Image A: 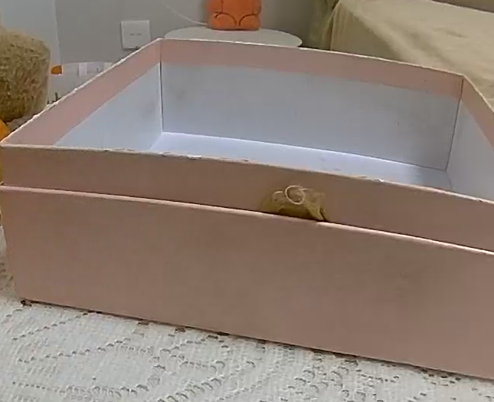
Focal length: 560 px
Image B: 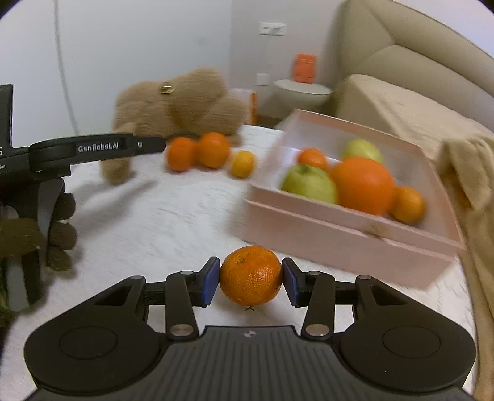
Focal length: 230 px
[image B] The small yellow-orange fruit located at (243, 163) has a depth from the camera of 272 millimeters.
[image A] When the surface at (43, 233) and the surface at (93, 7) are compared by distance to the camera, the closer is the surface at (43, 233).
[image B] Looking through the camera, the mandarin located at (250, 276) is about 114 millimeters away.
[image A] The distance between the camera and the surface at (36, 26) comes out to 1473 millimeters.
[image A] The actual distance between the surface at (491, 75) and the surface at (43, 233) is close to 526 millimeters.
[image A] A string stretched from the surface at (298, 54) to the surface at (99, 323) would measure 214 millimeters.
